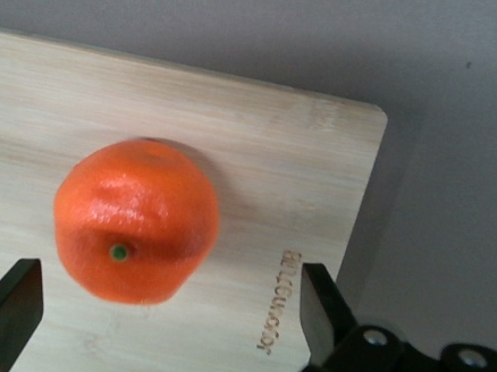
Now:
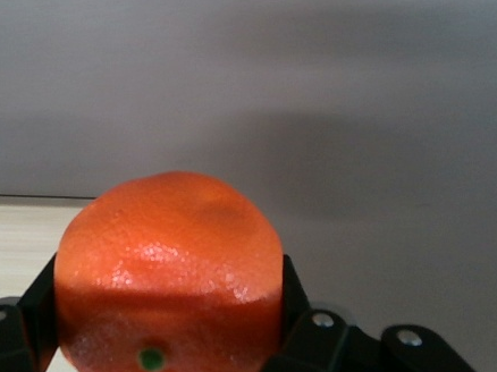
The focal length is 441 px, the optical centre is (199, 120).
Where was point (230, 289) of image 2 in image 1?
moved
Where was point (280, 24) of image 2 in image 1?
out of view
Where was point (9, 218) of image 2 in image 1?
[210, 97]
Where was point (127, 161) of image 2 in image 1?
[389, 51]
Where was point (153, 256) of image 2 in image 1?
moved
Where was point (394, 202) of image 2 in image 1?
out of view
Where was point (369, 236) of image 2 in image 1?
out of view
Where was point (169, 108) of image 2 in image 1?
out of view
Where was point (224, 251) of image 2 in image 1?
moved
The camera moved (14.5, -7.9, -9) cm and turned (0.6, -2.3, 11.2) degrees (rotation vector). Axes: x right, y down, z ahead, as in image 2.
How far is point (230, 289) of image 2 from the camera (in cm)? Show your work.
Match in image 1: it moved, so can't triangulate
Depth by eye ~ 11.7 cm
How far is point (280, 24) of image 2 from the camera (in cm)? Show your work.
Match in image 1: out of view, so can't triangulate
Depth by eye ~ 27.5 cm
